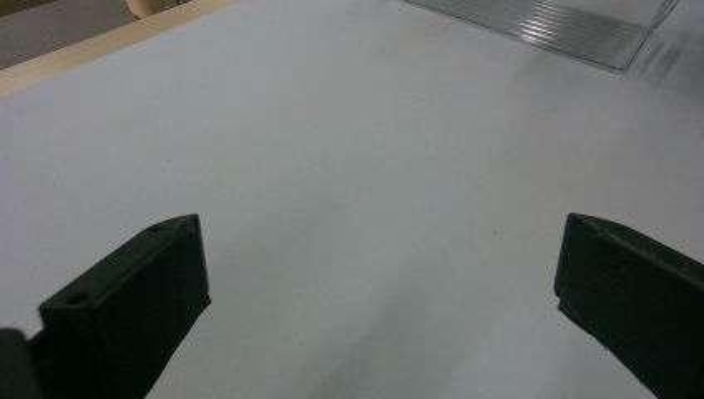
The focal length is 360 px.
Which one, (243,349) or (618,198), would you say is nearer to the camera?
(243,349)

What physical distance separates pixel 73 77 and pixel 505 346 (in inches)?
14.81

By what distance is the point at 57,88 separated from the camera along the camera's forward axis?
292 millimetres

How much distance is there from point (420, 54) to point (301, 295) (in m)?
0.24

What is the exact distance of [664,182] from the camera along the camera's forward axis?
0.23 m

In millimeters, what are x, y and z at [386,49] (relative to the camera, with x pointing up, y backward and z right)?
(138, -329, 31)

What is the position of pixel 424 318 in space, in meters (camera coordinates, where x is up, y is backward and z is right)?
(-0.057, -0.172, 0.034)

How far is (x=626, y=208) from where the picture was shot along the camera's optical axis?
213mm

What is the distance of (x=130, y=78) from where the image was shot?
0.30 m

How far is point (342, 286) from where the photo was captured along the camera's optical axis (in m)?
0.18

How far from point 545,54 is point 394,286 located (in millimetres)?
272

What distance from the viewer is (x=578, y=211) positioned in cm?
21.2

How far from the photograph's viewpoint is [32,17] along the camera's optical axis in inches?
69.88

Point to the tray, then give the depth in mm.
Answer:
(573, 25), 347 mm

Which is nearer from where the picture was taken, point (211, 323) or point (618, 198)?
point (211, 323)

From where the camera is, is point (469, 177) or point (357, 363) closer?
point (357, 363)

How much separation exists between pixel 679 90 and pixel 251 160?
0.34m

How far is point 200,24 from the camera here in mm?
361
